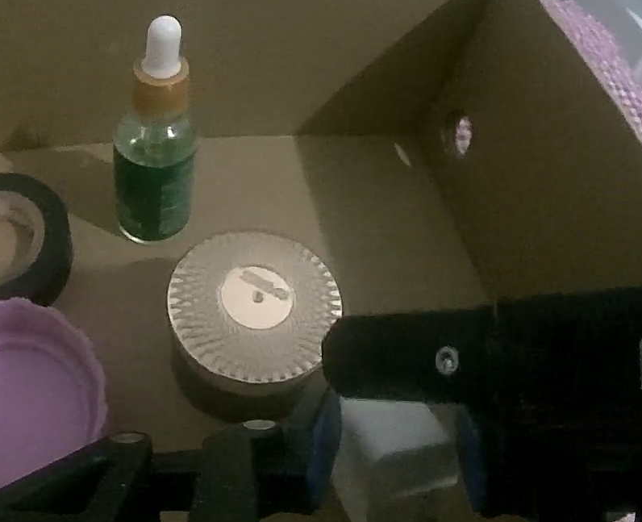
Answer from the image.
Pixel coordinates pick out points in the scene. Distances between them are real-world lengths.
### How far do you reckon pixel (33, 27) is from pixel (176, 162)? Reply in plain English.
From pixel (33, 27) to pixel (176, 162) it is 8.5 cm.

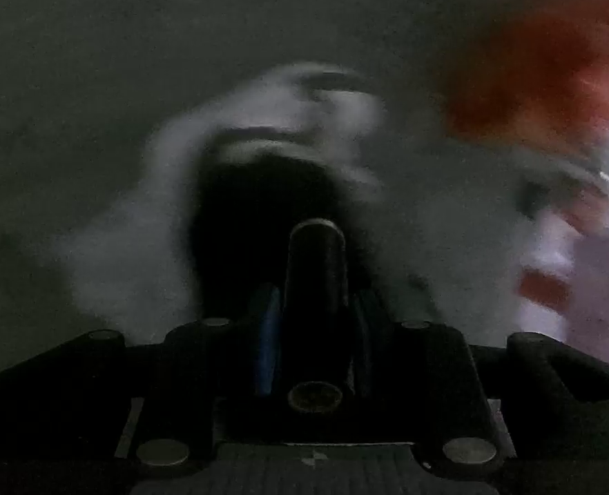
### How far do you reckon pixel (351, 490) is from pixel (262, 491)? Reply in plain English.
From pixel (351, 490) to pixel (262, 491) it is 1.1 cm.

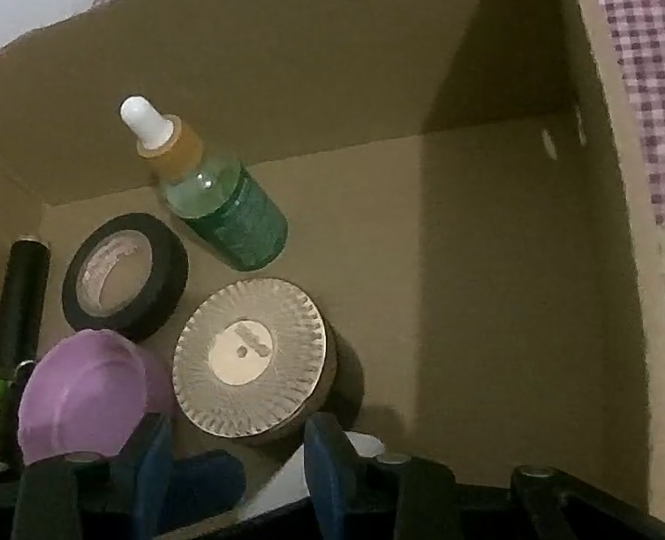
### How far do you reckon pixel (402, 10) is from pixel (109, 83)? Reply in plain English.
From pixel (402, 10) to pixel (109, 83) it is 13.2 cm.

